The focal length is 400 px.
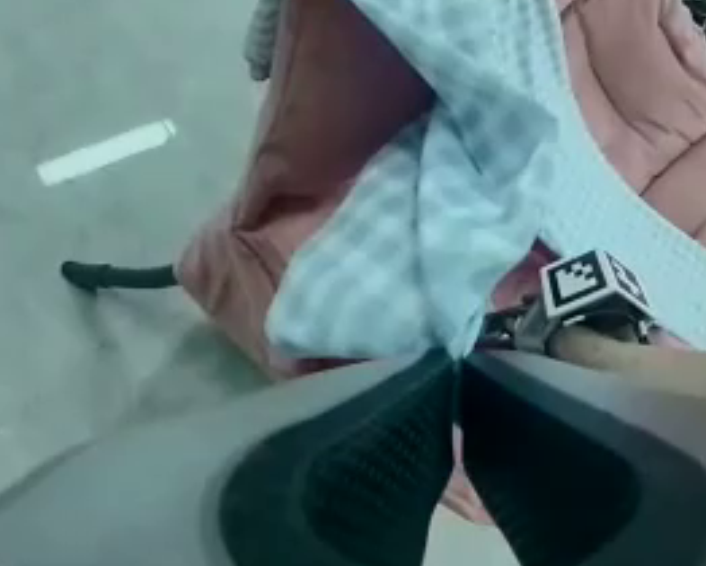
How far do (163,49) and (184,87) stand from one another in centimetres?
10.0

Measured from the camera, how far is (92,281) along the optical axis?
59.5 cm

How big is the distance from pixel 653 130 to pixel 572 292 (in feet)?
1.463

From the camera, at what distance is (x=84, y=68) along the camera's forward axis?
649mm

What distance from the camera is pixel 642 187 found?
1.830ft

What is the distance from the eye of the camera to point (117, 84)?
2.270ft

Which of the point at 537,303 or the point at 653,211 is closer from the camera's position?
the point at 537,303

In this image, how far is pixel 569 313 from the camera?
32.1 centimetres

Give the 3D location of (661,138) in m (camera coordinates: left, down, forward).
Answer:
(-0.516, -0.216, 0.532)

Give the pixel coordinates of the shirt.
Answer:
(470, 152)

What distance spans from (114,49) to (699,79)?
1.099 meters

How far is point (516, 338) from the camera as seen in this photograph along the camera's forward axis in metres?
0.380

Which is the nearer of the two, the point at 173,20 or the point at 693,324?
the point at 693,324

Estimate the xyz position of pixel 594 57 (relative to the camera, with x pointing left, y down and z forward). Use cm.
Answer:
(-37.4, -33.9, 49.6)

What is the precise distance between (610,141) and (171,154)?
79.1cm

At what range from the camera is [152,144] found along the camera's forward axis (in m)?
0.724

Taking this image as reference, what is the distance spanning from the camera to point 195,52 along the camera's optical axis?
82.6 centimetres

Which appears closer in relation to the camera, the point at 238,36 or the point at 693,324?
the point at 693,324
